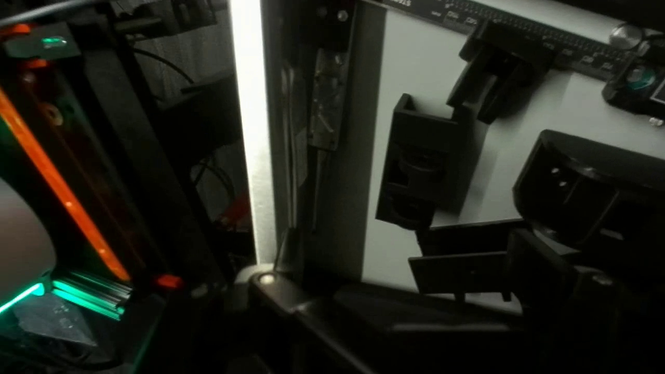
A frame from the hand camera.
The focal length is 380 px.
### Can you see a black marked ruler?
Yes.

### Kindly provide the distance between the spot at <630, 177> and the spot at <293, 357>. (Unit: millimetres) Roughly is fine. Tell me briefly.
Approximately 179 mm.

